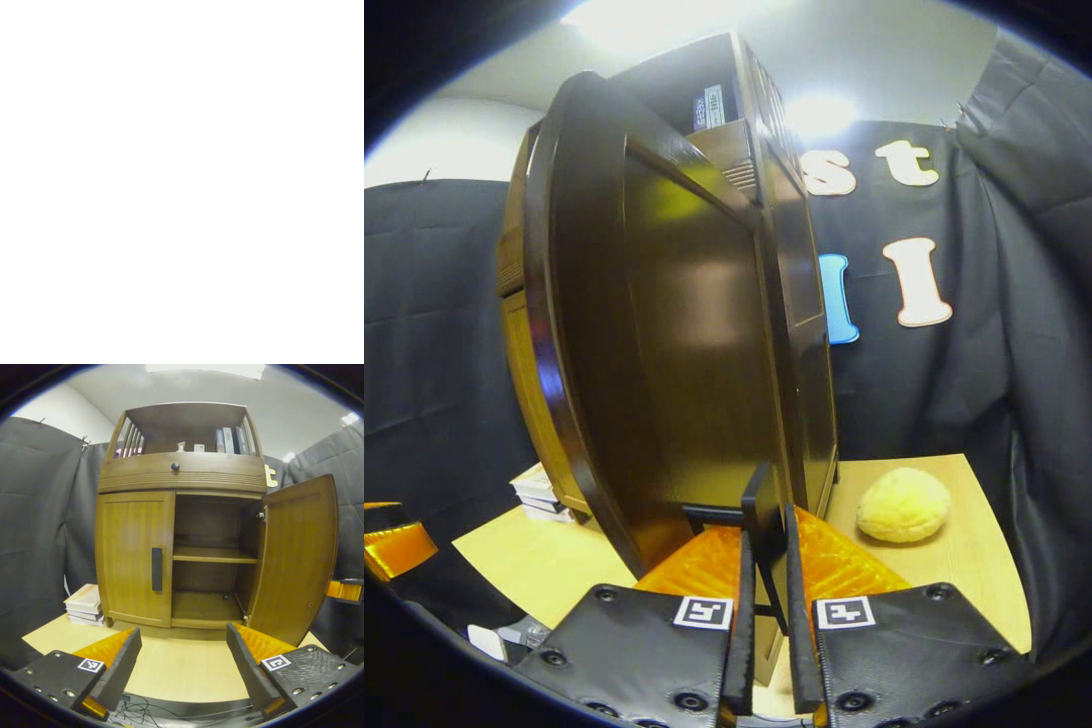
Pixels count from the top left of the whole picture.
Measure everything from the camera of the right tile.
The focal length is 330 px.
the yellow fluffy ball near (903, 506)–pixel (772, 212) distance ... 538 mm
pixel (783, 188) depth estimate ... 370 mm
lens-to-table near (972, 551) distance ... 339 mm
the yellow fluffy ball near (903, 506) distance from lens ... 437 mm
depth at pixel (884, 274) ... 884 mm
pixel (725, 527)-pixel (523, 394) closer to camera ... pixel (725, 527)
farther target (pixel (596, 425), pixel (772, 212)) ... pixel (772, 212)
